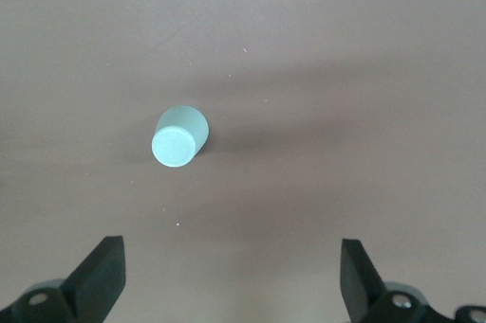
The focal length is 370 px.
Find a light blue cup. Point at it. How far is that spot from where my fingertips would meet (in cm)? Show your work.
Where the fingertips would meet: at (236, 247), depth ≈ 16.4 cm
Light blue cup: at (180, 134), depth ≈ 46.6 cm
Ahead = object depth - fingertip depth = 46.6 - 16.4 = 30.2 cm
Right of the fingertips ≈ -9.0 cm
Down from the fingertips ≈ -3.5 cm
Total distance = √(ahead² + right² + down²) = √(30.2² + (-9.0)² + (-3.5)²) = 31.7 cm
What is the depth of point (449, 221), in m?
0.606
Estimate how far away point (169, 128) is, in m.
0.465
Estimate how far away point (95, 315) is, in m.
0.124
